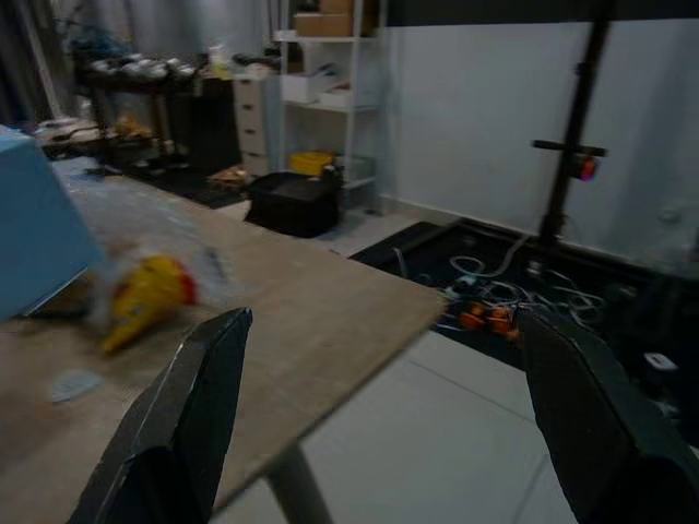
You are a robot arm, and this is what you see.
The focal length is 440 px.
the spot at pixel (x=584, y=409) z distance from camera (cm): 7.6
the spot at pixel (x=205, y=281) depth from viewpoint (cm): 35.9
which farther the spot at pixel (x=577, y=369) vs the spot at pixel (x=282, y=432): spot at pixel (x=282, y=432)
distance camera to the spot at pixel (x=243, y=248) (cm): 47.6
